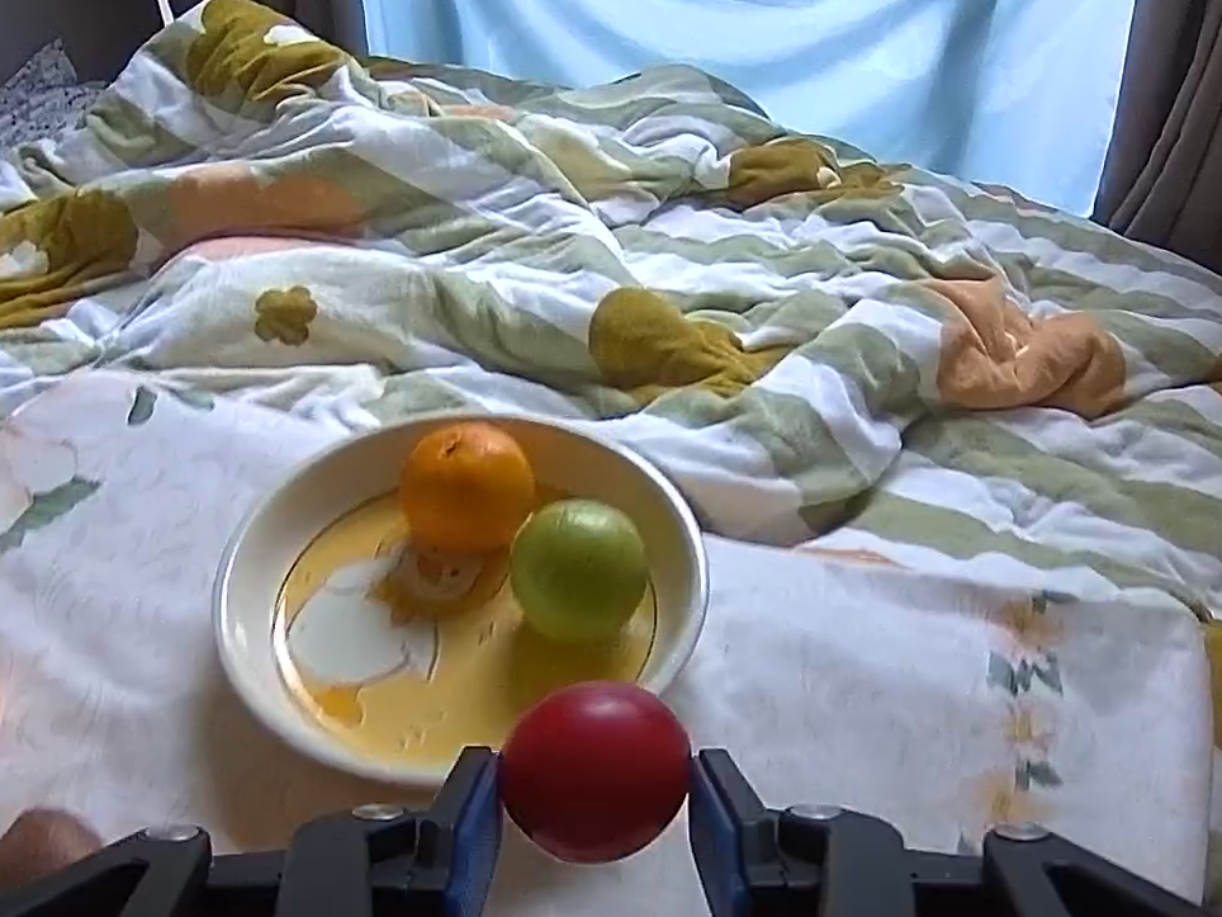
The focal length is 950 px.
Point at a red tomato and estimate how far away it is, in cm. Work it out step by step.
Position in the image: (592, 771)
Opposite edges: (530, 836), (662, 704)
Span in pixels = √((662 − 530)² + (836 − 704)²) = 187 px
Real span ≈ 2.8 cm
Distance from the camera = focal length × real span / span in pixels = 950 × 2.8 / 187 = 14.2 cm
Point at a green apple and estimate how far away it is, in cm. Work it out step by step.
Position in the image: (578, 553)
Opposite edges: (578, 499), (578, 643)
Span in pixels = 643 − 499 = 144 px
Real span ≈ 5.4 cm
Distance from the camera = focal length × real span / span in pixels = 950 × 5.4 / 144 = 35.6 cm
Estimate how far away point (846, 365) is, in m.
0.740
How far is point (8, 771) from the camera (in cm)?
32.6
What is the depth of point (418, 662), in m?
0.366
